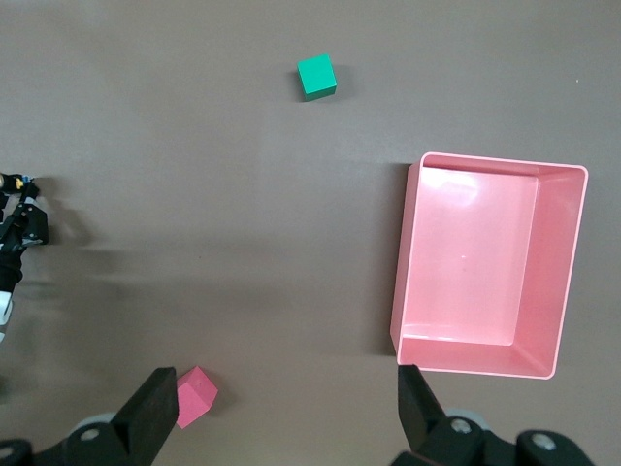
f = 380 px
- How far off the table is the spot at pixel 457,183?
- 0.0 inches.
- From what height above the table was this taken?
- 24.9 inches.
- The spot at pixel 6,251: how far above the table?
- 5.2 inches.
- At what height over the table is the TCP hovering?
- 18.8 inches.
